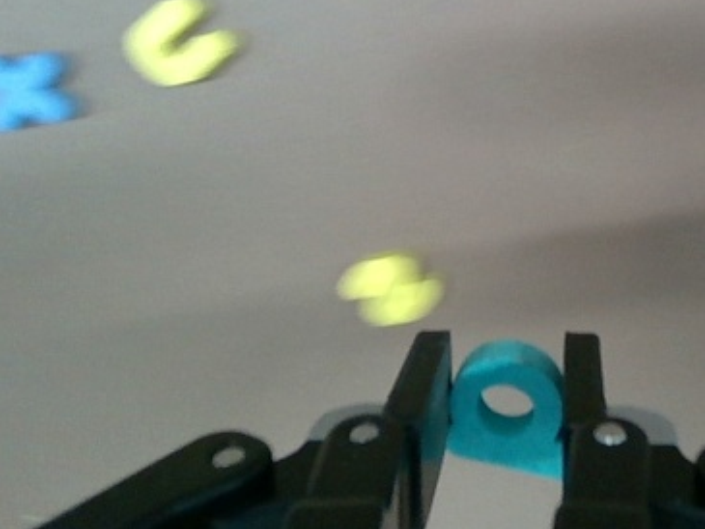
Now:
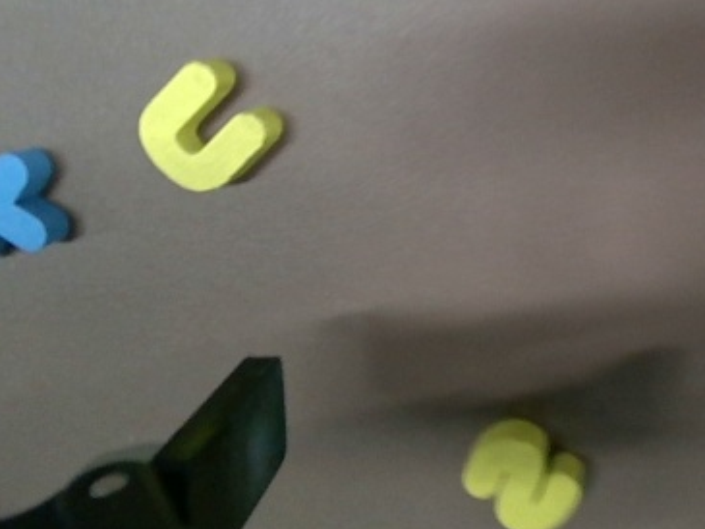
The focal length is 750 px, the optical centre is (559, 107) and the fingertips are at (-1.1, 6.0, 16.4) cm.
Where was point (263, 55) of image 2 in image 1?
out of view
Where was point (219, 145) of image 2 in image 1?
[183, 56]
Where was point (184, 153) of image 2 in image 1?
[156, 60]
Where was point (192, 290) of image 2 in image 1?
[157, 157]
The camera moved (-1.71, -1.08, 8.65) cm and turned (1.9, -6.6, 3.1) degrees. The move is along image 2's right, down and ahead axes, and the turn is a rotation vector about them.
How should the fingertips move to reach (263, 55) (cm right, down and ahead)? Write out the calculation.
Match in image 1: out of view, so can't triangulate
Depth ~ 16.1 cm
Right of the camera = (x - centre x) * depth / focal length = (263 - 559) * 16.1 / 750 = -6.4 cm
Down from the camera = (y - centre y) * depth / focal length = (55 - 107) * 16.1 / 750 = -1.1 cm
Offset = (right, down, depth) - fingertips = (-6.4, -1.1, 16.1) - (-1.1, 6.0, 16.4) = (-5.3, -7.1, -0.3) cm
Is that point where the fingertips would close? no
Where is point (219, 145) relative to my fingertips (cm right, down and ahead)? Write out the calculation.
Match in image 1: (183, 56)
Lens distortion: small
Corrected for the turn = (183, 56) rotated by (-1.9, 6.6, -3.1) degrees = (285, 100)
Disparity in x = 285 - 219 = 66 px
Pixels from centre = 285 - 559 = -274 px
Depth = (focal length * move right - pixels from centre * move ahead) / disparity = (750 * (-1.71) - (-274) * 8.65) / 66 = (-1282.5 - (-2370.1)) / 66 = 1087.6 / 66 = 16.5 cm
Right of the camera = (x - centre x) * depth / focal length = (219 - 559) * 16.5 / 750 = -7.5 cm
Down from the camera = (y - centre y) * depth / focal length = (145 - 107) * 16.5 / 750 = 0.8 cm
Offset = (right, down, depth) - fingertips = (-7.5, 0.8, 16.5) - (-1.1, 6.0, 16.4) = (-6.4, -5.2, 0.1) cm
Is that point where the fingertips would close? no
